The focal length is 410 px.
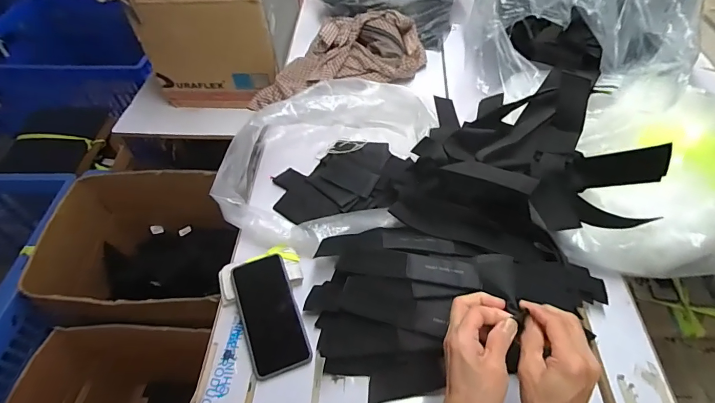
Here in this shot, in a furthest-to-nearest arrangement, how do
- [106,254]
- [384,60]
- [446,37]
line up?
[106,254], [446,37], [384,60]

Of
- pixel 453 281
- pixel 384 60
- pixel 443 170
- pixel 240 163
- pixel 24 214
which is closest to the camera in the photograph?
pixel 453 281

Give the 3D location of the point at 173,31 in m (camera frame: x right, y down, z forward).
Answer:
(-0.406, -0.376, 0.897)

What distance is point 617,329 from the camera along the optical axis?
0.56 metres

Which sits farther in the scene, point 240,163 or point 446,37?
point 446,37

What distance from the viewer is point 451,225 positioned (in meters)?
0.61

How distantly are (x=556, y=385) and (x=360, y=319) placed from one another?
261 mm

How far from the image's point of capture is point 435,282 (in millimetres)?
535

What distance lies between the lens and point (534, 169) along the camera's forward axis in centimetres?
59.5

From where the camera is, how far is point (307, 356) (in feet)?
1.80

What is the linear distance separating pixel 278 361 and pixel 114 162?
119.9cm

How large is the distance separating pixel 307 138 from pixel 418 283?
0.41m

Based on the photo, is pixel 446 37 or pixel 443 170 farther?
pixel 446 37

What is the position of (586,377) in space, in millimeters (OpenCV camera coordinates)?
(198, 152, 351)

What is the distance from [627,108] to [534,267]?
0.885 feet

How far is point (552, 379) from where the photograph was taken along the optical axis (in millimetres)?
357

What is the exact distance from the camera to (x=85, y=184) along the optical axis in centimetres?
105.5

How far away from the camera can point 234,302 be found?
60.2cm

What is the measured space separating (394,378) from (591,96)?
0.53 metres

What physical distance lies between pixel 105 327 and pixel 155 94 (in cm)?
56.3

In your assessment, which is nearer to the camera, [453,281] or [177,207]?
[453,281]

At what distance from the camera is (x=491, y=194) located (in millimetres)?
595

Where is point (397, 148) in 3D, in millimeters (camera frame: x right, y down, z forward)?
(81, -108, 830)
